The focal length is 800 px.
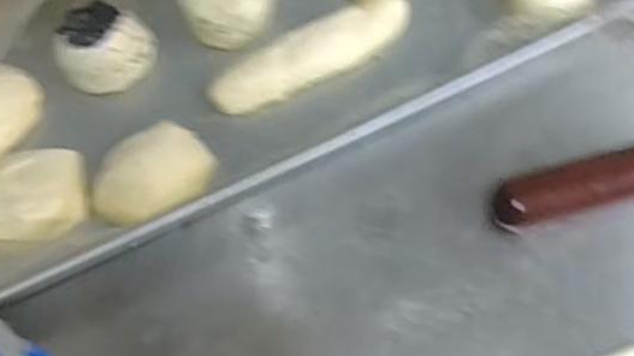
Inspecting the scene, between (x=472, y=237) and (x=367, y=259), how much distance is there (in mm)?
78

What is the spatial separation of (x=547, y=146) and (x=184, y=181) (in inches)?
11.00

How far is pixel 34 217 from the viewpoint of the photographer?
599mm

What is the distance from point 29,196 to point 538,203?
37.8cm

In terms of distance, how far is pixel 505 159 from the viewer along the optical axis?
608 mm

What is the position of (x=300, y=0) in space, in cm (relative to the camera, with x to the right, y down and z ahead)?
(-1.4, -15.4, 68.9)

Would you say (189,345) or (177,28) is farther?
(177,28)

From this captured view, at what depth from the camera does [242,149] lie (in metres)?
0.630

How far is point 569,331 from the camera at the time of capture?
0.554m

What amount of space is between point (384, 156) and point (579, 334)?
7.63 inches

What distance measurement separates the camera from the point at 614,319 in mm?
552

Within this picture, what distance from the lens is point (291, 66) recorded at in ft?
2.151

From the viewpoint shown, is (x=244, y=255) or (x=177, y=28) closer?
(x=244, y=255)

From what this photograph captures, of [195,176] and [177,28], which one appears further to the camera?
[177,28]

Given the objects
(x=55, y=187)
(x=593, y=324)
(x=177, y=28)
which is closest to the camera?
(x=593, y=324)

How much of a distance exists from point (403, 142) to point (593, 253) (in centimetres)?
16.4

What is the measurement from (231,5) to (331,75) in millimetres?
100

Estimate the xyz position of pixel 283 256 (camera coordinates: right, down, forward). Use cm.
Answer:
(-2.5, 5.8, 58.5)

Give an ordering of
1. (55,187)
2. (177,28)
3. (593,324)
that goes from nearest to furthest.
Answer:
(593,324)
(55,187)
(177,28)

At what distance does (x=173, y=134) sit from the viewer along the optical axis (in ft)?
2.034

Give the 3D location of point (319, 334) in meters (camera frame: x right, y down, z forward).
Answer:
(0.002, 0.111, 0.564)

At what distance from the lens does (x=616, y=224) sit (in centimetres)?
57.4

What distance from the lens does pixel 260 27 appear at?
0.667 metres
